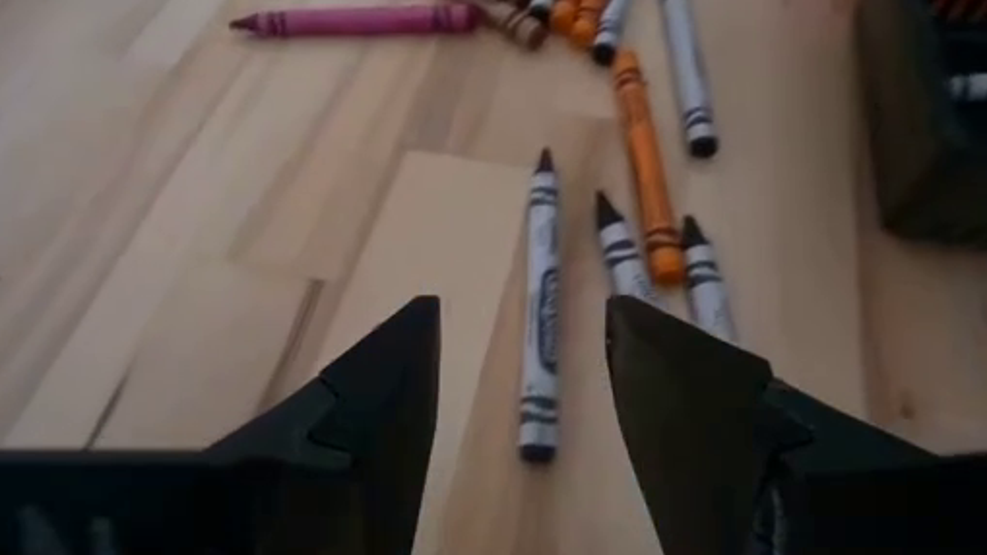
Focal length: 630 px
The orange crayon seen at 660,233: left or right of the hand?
With the gripper as reference, the orange crayon seen at 660,233 sits to the right.

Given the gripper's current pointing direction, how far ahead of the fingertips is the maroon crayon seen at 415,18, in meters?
Measured along the approach axis, the fingertips are short of the maroon crayon seen at 415,18 by 0.142 m.

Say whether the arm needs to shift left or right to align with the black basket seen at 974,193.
From the hand's current position, the black basket seen at 974,193 is to the right.

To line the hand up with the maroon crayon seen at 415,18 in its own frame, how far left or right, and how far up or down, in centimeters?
The in-plane displacement from the gripper axis to the maroon crayon seen at 415,18 amounts to 3.3 cm to the left and 4.6 cm up.

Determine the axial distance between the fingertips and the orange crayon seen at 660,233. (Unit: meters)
The remaining forward travel before the fingers are even with the orange crayon seen at 660,233 is 0.066 m.

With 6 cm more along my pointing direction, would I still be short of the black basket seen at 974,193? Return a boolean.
False

